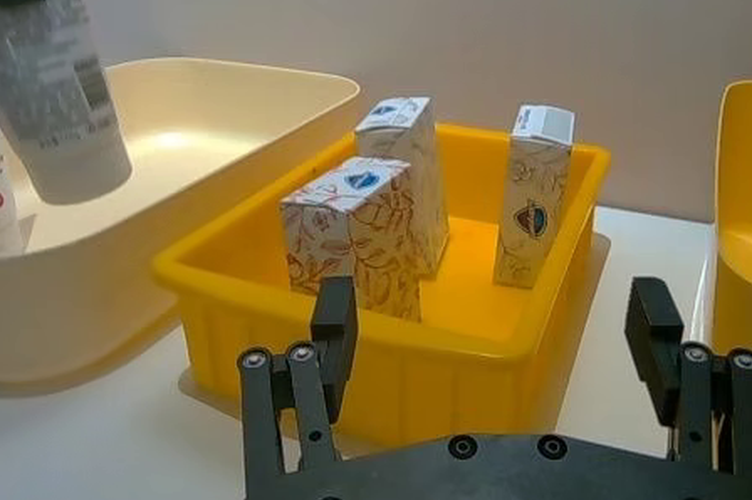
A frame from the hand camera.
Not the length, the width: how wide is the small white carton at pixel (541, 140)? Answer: approx. 3.3 cm
